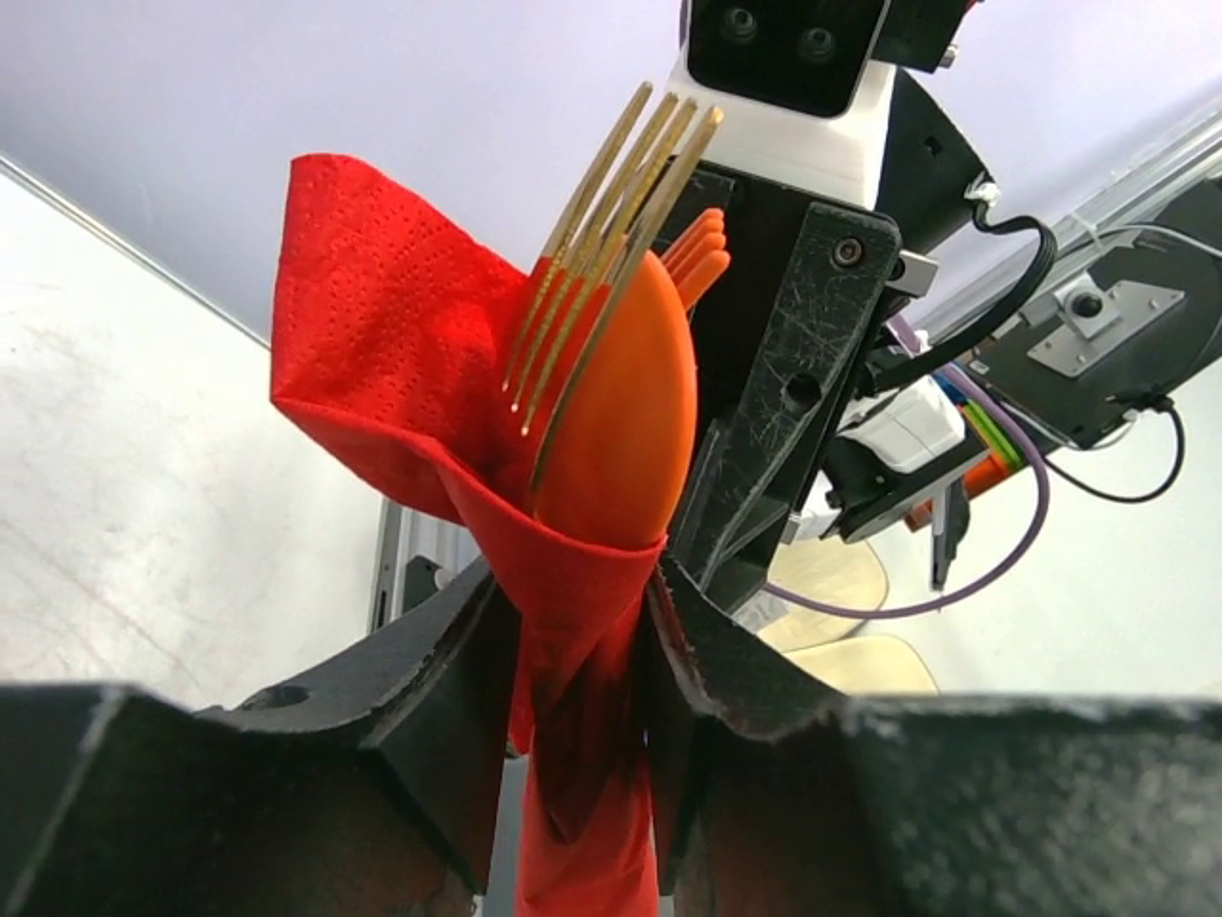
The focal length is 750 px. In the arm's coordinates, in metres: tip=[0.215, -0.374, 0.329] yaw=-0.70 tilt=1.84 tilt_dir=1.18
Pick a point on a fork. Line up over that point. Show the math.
Fork: pixel (600, 239)
Going straight down, the gripper lands: below the picture
Gap right in the picture ≈ -0.045 m
Gap up in the picture ≈ -0.032 m (as if seen from straight overhead; perspective puts the point's pixel above the landing spot)
Picture right, in the arm's axes = (cos(yaw), sin(yaw)) = (cos(-0.70), sin(-0.70)) = (0.765, -0.644)
Picture up, in the arm's axes = (-sin(yaw), cos(yaw)) = (0.644, 0.765)
Move = gap right * picture right + gap up * picture up = -0.045 * (0.765, -0.644) + (-0.032) * (0.644, 0.765) = (-0.055, 0.004) m
Goal = tip + move = (0.215, -0.374) + (-0.055, 0.004) = (0.160, -0.370) m
Length of the move = sqrt((-0.055)^2 + 0.004^2) = 0.055 m
Lined up before moving (within 0.02 m)? 0.055 >= 0.02, so no
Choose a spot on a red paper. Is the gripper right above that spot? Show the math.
Red paper: pixel (396, 310)
Going straight down, the gripper lands: below the picture
Gap right in the picture ≈ -0.056 m
Gap up in the picture ≈ -0.033 m (as if seen from straight overhead; perspective puts the point's pixel above the landing spot)
Picture right, in the arm's axes = (cos(yaw), sin(yaw)) = (cos(-0.70), sin(-0.70)) = (0.765, -0.644)
Picture up, in the arm's axes = (-sin(yaw), cos(yaw)) = (0.644, 0.765)
Move = gap right * picture right + gap up * picture up = -0.056 * (0.765, -0.644) + (-0.033) * (0.644, 0.765) = (-0.064, 0.011) m
Goal = tip + move = (0.215, -0.374) + (-0.064, 0.011) = (0.151, -0.363) m
Length of the move = sqrt((-0.064)^2 + 0.011^2) = 0.065 m
Lined up (within 0.02 m)? 0.065 >= 0.02, so no
